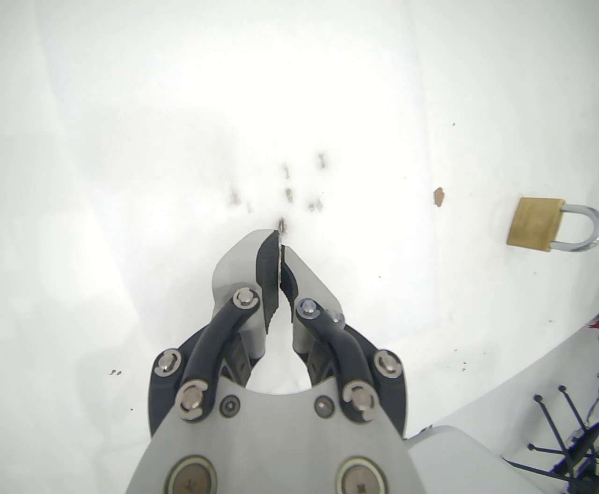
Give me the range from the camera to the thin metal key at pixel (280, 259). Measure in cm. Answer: 11.7 cm
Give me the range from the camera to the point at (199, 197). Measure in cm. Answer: 12.1 cm
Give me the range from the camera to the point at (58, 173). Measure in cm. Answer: 10.1 cm
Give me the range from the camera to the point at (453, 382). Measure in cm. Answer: 21.9 cm
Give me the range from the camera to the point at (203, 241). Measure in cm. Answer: 12.6 cm
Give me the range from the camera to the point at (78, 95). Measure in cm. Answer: 9.7 cm
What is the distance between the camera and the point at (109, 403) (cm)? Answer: 13.2 cm
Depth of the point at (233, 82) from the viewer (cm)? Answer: 11.3 cm
